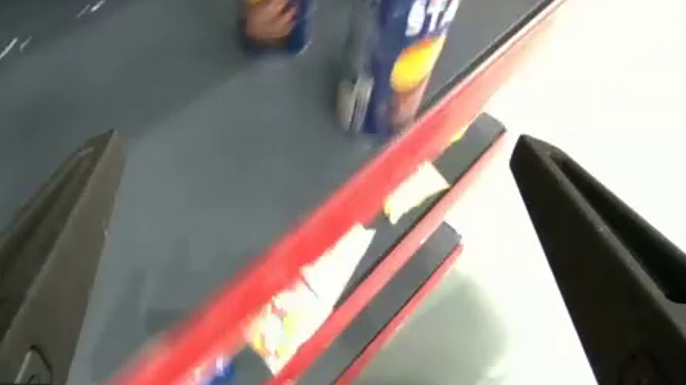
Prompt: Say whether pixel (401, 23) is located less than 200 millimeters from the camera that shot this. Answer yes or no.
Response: No

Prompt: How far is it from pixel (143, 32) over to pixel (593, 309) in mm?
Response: 474 millimeters

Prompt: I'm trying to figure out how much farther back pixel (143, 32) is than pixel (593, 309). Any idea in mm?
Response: 368 millimeters

